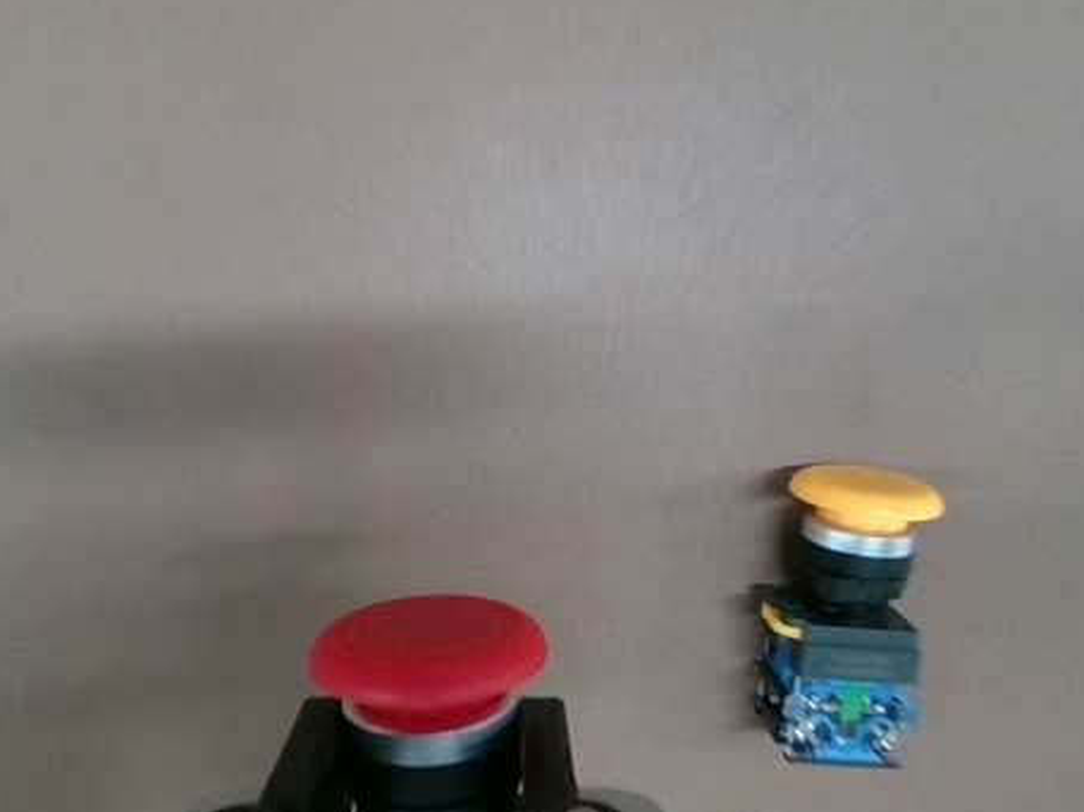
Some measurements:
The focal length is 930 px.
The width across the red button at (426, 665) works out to four centimetres.
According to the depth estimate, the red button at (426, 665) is fourteen centimetres from the camera.
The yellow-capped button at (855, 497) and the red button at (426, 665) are fourteen centimetres apart.
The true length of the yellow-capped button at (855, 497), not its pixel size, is four centimetres.
